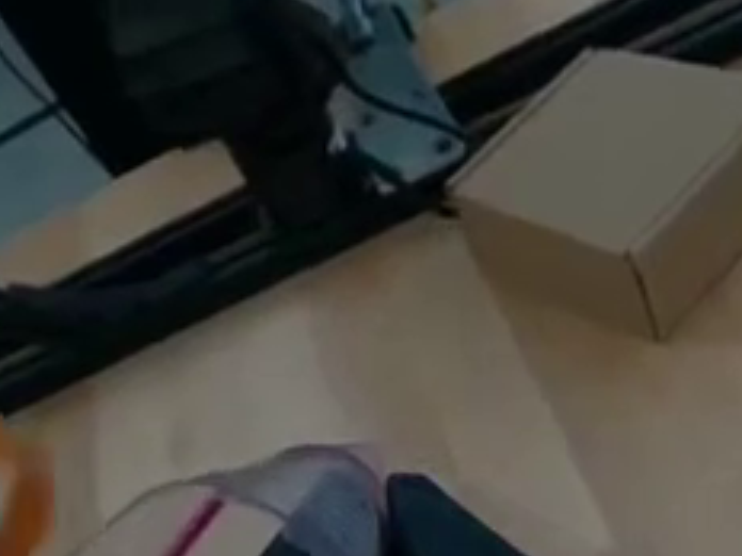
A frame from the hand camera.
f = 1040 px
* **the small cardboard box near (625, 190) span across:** 4.8 inches
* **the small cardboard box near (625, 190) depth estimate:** 16.4 inches
